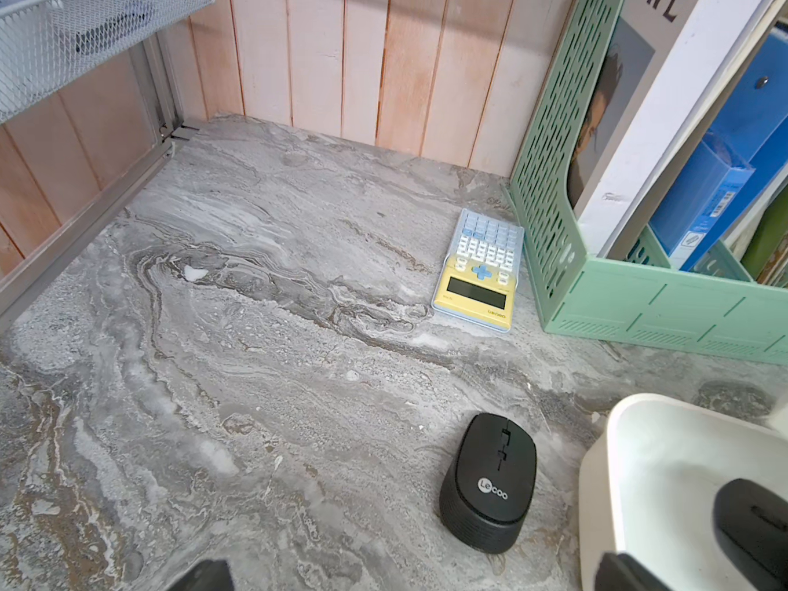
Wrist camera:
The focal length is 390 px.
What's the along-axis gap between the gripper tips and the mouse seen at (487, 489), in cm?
12 centimeters
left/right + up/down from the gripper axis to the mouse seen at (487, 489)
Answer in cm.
right by 5 centimeters / down by 10 centimeters
